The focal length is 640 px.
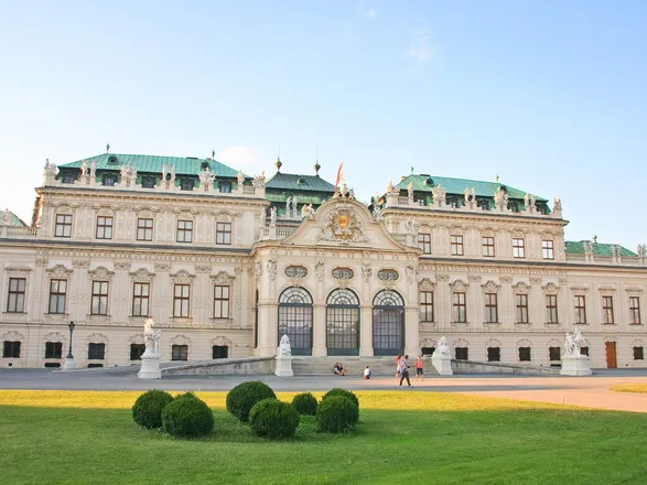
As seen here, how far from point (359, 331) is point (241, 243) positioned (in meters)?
12.5

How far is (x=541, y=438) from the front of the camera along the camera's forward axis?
15421 millimetres

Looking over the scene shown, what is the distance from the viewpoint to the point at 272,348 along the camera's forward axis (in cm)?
4752

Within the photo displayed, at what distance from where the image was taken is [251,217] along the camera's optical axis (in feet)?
179

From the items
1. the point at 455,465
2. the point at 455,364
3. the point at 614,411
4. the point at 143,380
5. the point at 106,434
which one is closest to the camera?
the point at 455,465

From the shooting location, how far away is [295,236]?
163 feet

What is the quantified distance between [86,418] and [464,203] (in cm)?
4744

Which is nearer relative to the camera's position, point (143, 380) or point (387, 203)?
point (143, 380)

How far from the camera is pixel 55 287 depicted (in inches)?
1980

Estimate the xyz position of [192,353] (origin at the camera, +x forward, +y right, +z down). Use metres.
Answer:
(51.55, -10.56, 8.92)

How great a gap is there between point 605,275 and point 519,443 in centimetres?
5249

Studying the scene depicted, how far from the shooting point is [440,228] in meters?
58.5

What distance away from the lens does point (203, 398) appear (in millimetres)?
23887

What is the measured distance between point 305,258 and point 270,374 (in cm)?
1027

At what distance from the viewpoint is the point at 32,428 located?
15626 mm

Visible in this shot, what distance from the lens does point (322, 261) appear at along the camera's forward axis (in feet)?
163

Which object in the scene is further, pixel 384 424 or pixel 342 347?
pixel 342 347

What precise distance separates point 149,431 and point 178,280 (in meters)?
37.1

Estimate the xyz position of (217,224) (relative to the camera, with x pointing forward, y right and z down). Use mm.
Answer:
(53993, -8919, -1532)

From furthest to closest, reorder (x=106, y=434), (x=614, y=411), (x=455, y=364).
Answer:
(x=455, y=364), (x=614, y=411), (x=106, y=434)

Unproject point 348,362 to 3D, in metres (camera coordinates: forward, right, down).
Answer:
(46.54, 1.84, 8.68)

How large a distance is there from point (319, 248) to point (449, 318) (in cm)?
1498

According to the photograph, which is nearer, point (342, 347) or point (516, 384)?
point (516, 384)
